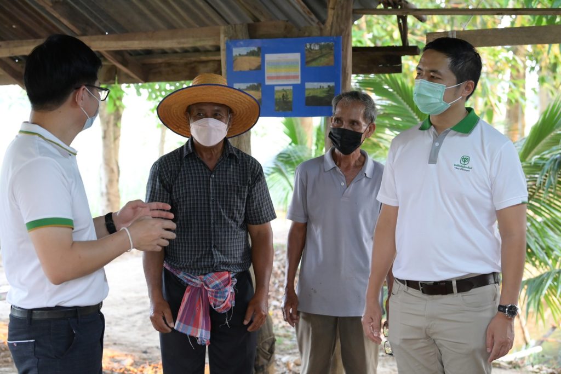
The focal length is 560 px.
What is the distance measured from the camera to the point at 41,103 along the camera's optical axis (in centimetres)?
218

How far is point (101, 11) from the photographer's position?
4645mm

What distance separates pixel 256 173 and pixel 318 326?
0.97m

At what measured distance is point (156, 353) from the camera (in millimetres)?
6215

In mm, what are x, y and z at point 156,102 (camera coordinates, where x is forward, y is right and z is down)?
(12539, -2784, -1914)

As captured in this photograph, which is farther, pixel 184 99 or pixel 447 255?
pixel 184 99

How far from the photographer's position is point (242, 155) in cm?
318

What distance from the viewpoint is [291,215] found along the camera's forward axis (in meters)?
3.35

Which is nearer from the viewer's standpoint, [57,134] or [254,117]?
[57,134]

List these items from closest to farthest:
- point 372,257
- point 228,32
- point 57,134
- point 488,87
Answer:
point 57,134 → point 372,257 → point 228,32 → point 488,87

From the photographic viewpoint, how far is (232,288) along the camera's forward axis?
3014 mm

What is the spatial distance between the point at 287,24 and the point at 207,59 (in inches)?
55.1

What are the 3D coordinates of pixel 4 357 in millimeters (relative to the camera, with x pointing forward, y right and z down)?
(5410, -2688, 1657)

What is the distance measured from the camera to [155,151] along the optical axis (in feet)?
69.4

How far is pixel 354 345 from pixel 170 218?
1483mm

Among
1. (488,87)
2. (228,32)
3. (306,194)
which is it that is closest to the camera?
(306,194)

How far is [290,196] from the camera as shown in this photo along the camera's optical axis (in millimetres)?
8812

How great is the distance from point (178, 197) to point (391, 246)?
117cm

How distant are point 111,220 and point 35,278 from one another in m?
0.49

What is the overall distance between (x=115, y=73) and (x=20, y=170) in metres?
3.97

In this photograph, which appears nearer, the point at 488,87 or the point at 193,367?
the point at 193,367

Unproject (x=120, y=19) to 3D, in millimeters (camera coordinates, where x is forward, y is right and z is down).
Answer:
(4684, -1349, -1407)

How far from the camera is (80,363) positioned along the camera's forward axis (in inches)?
86.7
